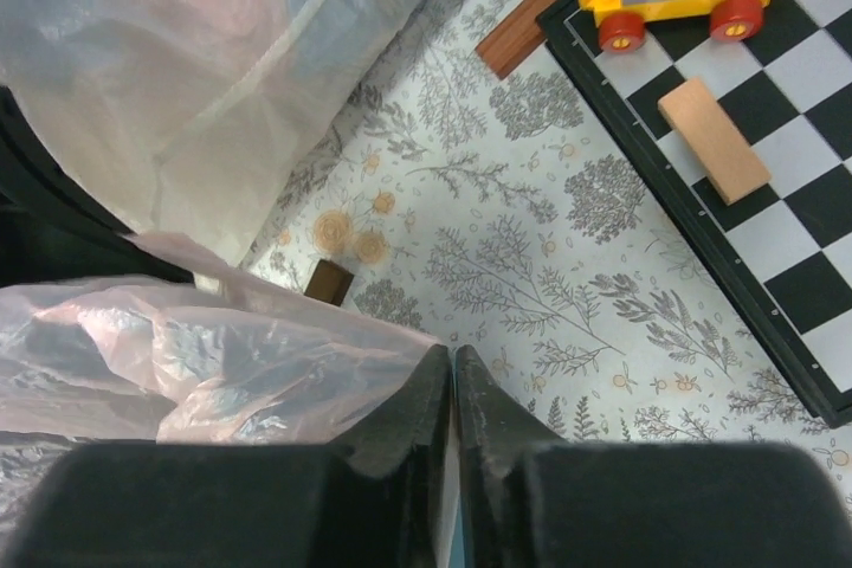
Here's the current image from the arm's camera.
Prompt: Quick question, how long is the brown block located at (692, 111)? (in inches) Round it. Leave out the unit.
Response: 3

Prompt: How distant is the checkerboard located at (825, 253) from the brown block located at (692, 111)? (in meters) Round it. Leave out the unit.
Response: 0.11

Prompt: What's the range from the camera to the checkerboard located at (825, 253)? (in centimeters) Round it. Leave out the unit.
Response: 29

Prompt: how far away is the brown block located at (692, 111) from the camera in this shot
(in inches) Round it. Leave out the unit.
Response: 12

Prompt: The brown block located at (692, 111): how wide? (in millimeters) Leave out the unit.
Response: 25

